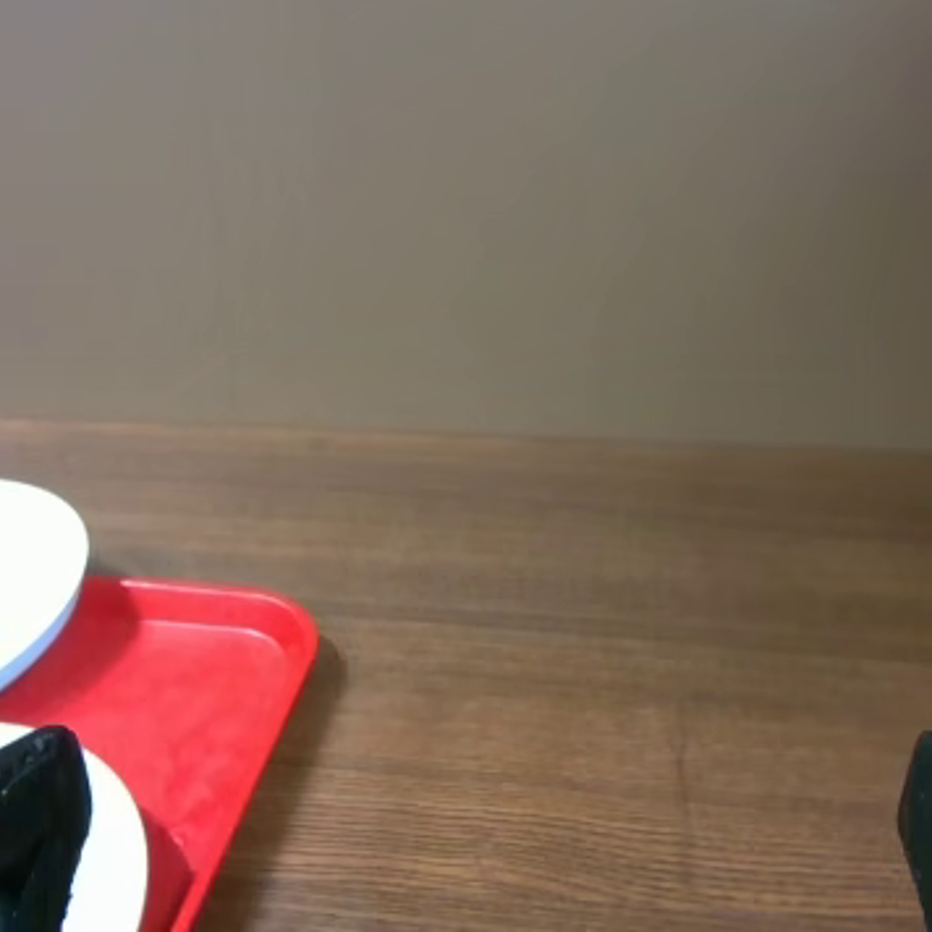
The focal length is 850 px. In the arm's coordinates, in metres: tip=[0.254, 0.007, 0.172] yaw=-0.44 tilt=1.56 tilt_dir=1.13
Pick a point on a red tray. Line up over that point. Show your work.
Red tray: pixel (202, 697)
Spot straight below the gripper: below the picture
Error right in the picture: about -0.122 m
Error up in the picture: about 0.213 m
Picture right, in the arm's axes = (cos(yaw), sin(yaw)) = (cos(-0.44), sin(-0.44)) = (0.905, -0.426)
Picture up, in the arm's axes = (-sin(yaw), cos(yaw)) = (0.426, 0.905)
Move = error right * picture right + error up * picture up = -0.122 * (0.905, -0.426) + 0.213 * (0.426, 0.905) = (-0.020, 0.245) m
Target = tip + move = (0.254, 0.007) + (-0.020, 0.245) = (0.234, 0.252) m
Length of the move = sqrt((-0.020)^2 + 0.245^2) = 0.246 m
Lined up already (within 0.02 m)? 0.246 >= 0.02, so no
